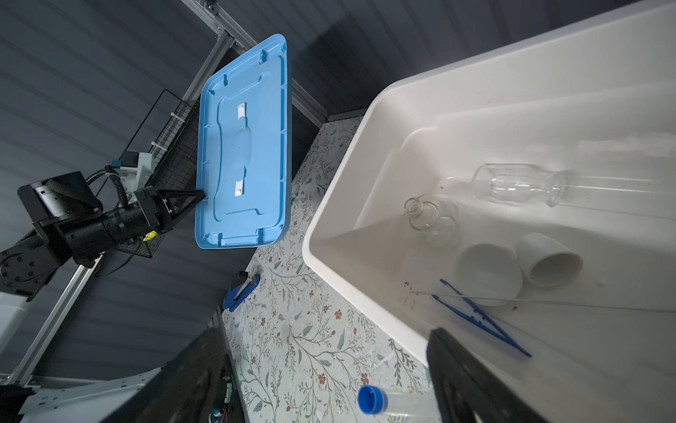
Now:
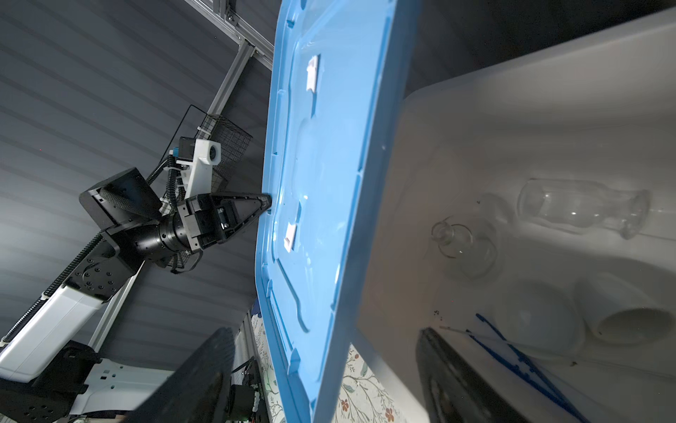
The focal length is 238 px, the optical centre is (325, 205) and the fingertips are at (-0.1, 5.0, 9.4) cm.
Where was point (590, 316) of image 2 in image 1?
[525, 265]
